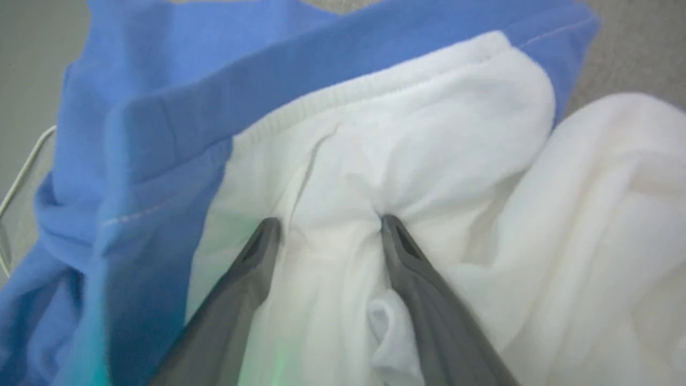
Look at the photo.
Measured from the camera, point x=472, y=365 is 2.1 in away.
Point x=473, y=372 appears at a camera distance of 2.1 in.
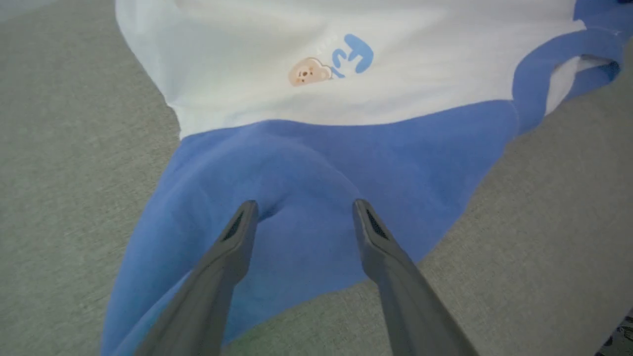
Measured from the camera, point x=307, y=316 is 4.8 in away.
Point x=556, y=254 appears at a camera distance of 5.6 in.
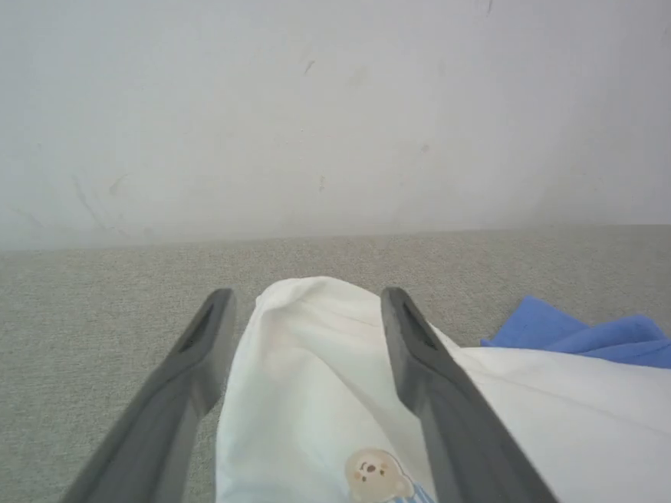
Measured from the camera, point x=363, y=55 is 15.2 in away.
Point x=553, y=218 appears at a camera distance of 23.7 in.
